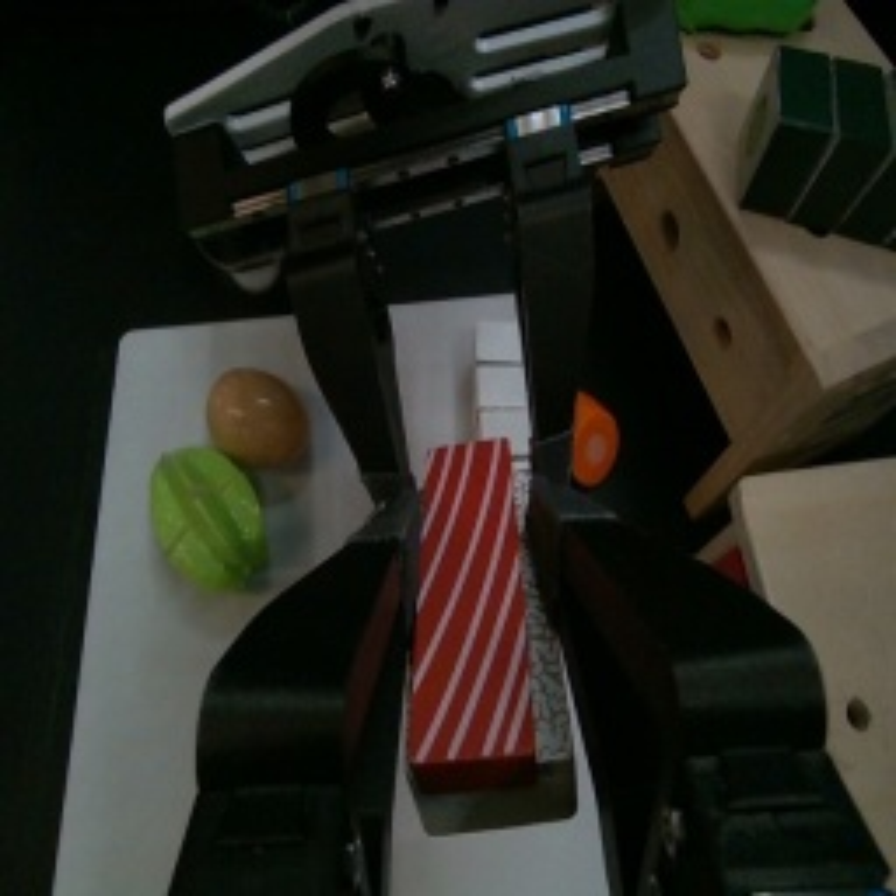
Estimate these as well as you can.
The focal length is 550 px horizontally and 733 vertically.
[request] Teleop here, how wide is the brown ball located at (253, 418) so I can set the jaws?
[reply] about 5.4 cm
